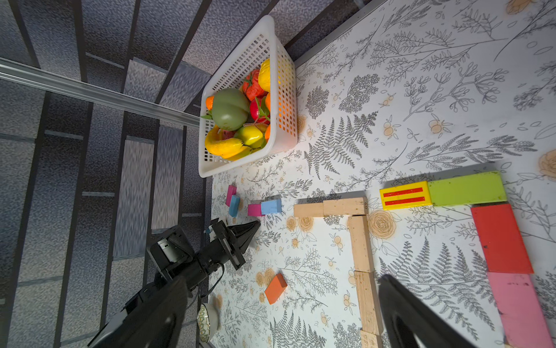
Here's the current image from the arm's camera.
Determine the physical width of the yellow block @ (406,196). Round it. 3 centimetres
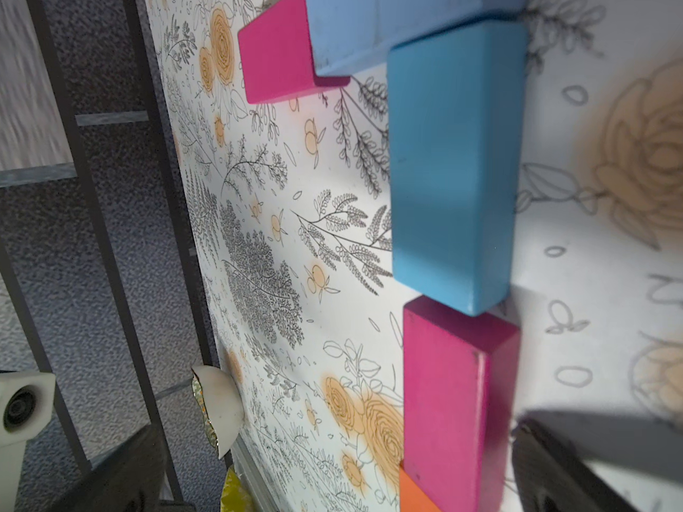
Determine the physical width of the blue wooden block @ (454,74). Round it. 3 centimetres
